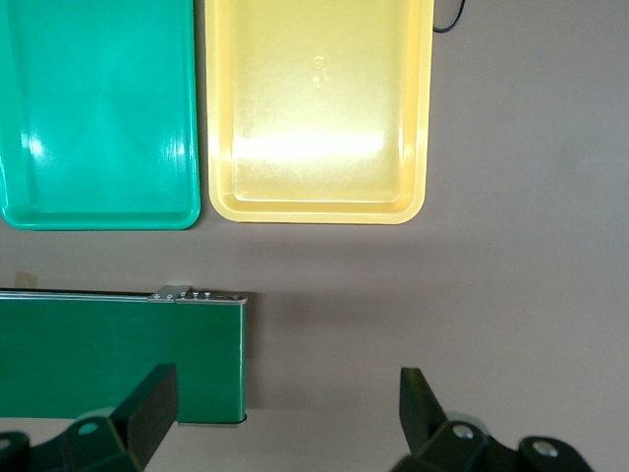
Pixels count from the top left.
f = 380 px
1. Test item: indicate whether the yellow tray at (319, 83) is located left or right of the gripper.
right
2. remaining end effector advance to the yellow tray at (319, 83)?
13.2 inches
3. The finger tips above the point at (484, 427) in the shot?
yes
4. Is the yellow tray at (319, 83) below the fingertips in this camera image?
no
